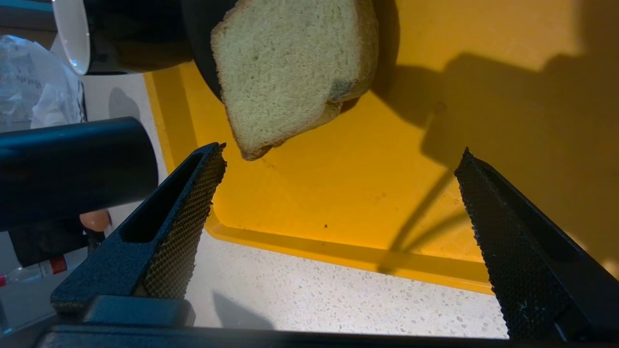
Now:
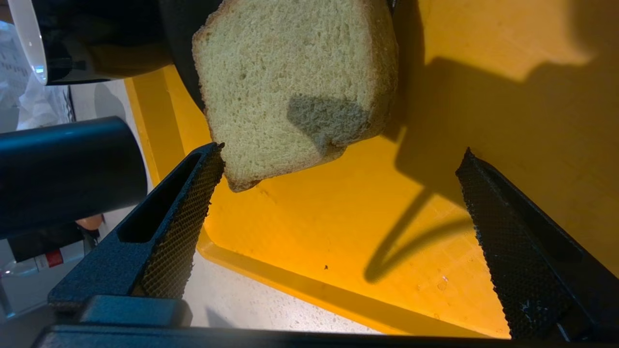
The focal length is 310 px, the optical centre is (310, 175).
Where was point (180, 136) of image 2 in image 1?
[193, 125]
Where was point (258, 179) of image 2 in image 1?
[268, 144]
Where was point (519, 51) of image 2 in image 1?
[466, 22]
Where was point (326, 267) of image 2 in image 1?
[325, 225]
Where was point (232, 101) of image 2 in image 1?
[246, 80]
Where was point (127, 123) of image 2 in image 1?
[140, 121]
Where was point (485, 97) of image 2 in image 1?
[445, 60]
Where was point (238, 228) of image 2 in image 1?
[246, 205]
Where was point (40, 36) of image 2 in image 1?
[88, 32]
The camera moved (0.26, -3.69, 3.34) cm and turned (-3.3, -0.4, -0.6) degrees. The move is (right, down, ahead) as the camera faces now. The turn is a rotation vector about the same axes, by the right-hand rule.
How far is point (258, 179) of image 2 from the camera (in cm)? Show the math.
Same point in image 1: (268, 144)
Lens distortion: small
With the camera's turn undone = (268, 144) rotated by (3.3, 0.4, 0.6) degrees = (270, 125)
Disparity in y = 125 - 179 = -54 px
Pixels from centre = 125 - 175 = -50 px
Depth = (focal length * move down - pixels from centre * move ahead) / disparity = (310 * (-3.69) - (-50) * 3.34) / (-54) = (-1143.9 - (-167)) / (-54) = -976.9 / (-54) = 18.1 cm
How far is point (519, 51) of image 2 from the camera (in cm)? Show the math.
Same point in image 1: (466, 22)
Lens distortion: small
With the camera's turn undone = (466, 22) rotated by (3.3, 0.4, 0.6) degrees = (475, 0)
Disparity in y = 0 - 51 = -51 px
Pixels from centre = 0 - 175 = -175 px
Depth = (focal length * move down - pixels from centre * move ahead) / disparity = (310 * (-3.69) - (-175) * 3.34) / (-51) = (-1143.9 - (-584.5)) / (-51) = -559.4 / (-51) = 11.0 cm
